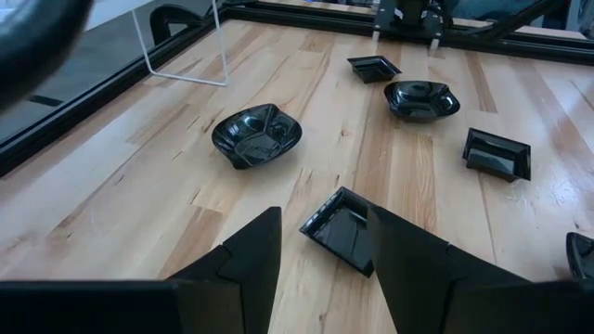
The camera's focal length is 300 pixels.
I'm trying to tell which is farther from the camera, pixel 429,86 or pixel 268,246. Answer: Pixel 429,86
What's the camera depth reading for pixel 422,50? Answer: 535 millimetres
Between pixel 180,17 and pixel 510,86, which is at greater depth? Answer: Pixel 180,17
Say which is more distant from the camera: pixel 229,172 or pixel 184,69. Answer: Pixel 184,69
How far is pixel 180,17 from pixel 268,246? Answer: 587 millimetres
